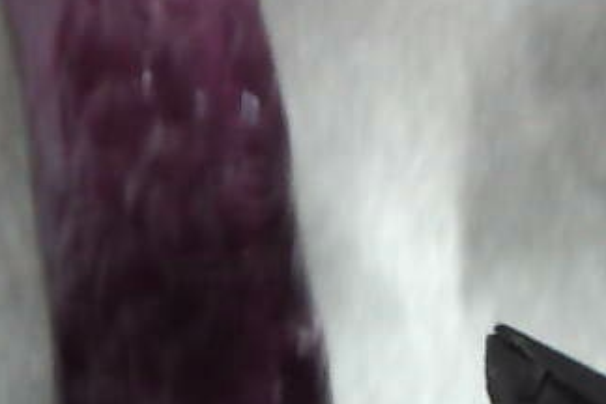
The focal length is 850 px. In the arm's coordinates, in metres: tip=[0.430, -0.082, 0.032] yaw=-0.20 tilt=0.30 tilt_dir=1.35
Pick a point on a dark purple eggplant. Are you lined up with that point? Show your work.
Dark purple eggplant: pixel (173, 300)
Where the gripper would land: (202, 358)
Gap right in the image ≈ -0.005 m
Gap up in the image ≈ 0.012 m
Image right, in the arm's axes = (cos(yaw), sin(yaw)) = (cos(-0.20), sin(-0.20)) = (0.980, -0.199)
Image up, in the arm's axes = (-sin(yaw), cos(yaw)) = (0.199, 0.980)
Move = gap right × image right + gap up × image up = -0.005 × (0.980, -0.199) + 0.012 × (0.199, 0.980) = (-0.003, 0.013) m
Goal = tip + move = (0.430, -0.082) + (-0.003, 0.013) = (0.427, -0.069) m
Distance to move = √((-0.003)² + 0.013²) = 0.013 m
Lined up (within 0.02 m)? 0.013 < 0.02, so yes
